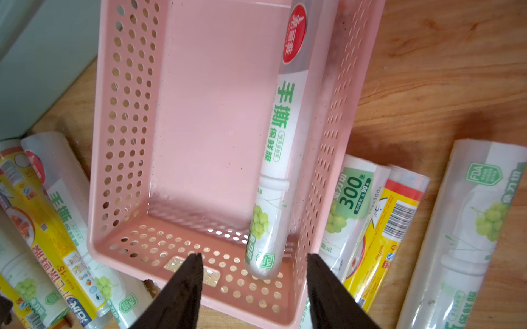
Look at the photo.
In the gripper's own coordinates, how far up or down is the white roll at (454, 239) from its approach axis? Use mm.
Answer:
It's 62 mm down in the gripper's frame.
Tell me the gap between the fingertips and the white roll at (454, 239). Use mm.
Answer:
220 mm from the fingertips.
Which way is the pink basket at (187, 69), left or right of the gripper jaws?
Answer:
Left, judging by the image.
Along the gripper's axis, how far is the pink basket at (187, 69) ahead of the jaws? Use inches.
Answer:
8.6 in from the fingertips.
